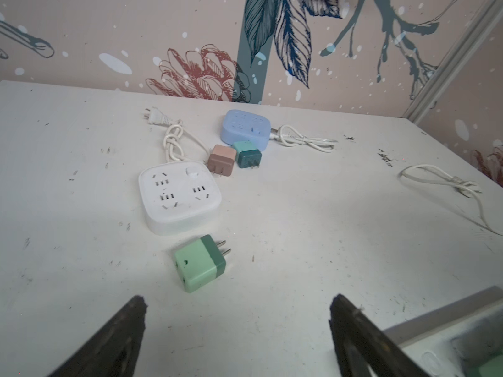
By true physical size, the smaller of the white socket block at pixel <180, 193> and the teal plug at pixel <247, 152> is the teal plug.
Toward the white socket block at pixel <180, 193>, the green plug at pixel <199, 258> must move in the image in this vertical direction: up.
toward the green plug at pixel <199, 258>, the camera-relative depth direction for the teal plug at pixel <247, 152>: closer
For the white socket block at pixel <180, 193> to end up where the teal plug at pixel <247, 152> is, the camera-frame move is 9.2 cm right, 6.3 cm up and 9.9 cm forward.
